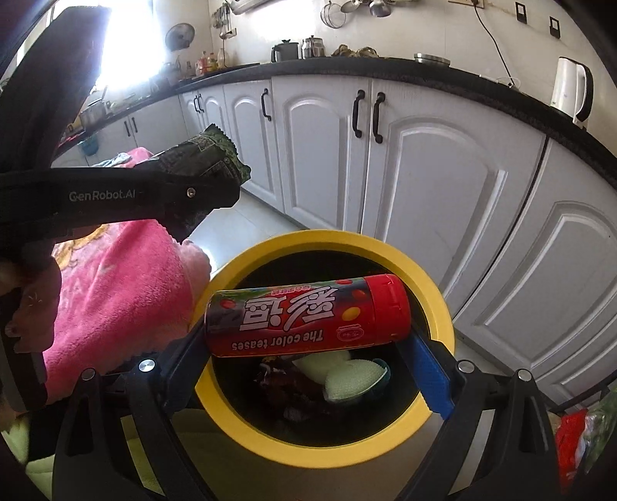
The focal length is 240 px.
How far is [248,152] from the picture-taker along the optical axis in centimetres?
101.7

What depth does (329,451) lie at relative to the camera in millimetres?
136

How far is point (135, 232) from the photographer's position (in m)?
0.253

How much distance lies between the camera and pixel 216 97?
95.4 cm

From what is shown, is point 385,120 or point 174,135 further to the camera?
point 174,135

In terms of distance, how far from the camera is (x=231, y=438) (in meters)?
0.140

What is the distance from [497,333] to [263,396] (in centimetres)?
62.5

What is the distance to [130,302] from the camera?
0.588 ft

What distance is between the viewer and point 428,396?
2.81 inches

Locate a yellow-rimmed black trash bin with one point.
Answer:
[440,305]

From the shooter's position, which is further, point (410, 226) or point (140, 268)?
point (410, 226)

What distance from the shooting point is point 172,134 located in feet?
4.760

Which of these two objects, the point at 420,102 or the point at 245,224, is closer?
the point at 420,102

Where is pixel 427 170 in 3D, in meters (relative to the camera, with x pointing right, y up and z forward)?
(0.268, 0.185, 0.452)

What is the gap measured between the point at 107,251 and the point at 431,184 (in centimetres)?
61.3

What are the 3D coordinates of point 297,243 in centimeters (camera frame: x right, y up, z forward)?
(-1.2, 1.3, 30.8)

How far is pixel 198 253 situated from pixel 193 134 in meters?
1.634

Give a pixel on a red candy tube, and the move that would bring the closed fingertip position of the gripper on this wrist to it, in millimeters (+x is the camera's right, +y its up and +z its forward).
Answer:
(309, 312), offset (0, 12, -33)

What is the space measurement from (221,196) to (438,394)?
14.8 cm
